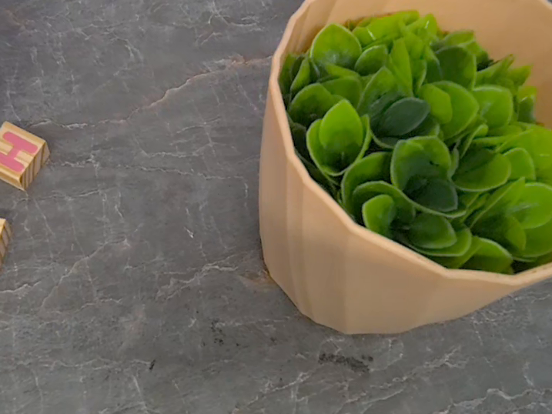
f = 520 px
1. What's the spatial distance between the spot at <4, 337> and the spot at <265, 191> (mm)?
~157 mm
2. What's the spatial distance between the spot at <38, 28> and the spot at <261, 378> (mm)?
~272 mm
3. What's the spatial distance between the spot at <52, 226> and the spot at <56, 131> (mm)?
~64 mm
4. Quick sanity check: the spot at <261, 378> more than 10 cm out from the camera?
yes
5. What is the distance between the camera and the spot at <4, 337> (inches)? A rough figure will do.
~10 in
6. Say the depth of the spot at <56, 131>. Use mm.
~315 mm
